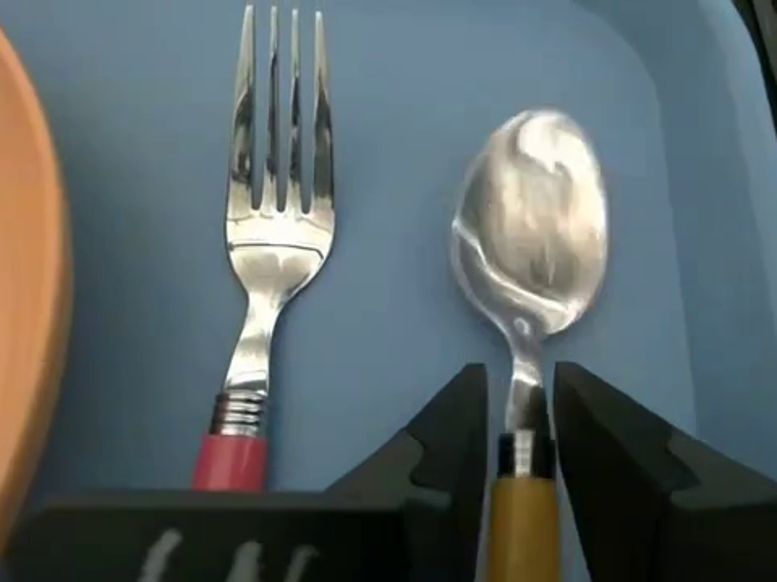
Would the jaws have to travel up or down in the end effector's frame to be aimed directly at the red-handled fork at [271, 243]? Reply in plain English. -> In gripper coordinates, pointing straight at the red-handled fork at [271, 243] requires the gripper to move up.
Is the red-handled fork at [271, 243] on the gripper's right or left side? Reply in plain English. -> Relative to my fingers, the red-handled fork at [271, 243] is on my left.
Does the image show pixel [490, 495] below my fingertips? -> Yes.
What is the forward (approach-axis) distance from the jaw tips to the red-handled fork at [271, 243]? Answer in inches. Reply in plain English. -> The remaining forward travel before the fingers are even with the red-handled fork at [271, 243] is 0.7 in.
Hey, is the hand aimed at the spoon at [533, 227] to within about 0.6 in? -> no
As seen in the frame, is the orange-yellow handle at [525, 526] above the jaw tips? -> No.
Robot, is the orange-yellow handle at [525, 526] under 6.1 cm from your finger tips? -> yes
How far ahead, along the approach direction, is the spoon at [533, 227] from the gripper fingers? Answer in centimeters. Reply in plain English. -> Measured along the approach axis, the fingertips are short of the spoon at [533, 227] by 1.4 cm.
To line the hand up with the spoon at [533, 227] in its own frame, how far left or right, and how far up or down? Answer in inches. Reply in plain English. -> The sideways and vertical offset from the gripper's axis to the spoon at [533, 227] is 0.2 in right and 1.2 in up.
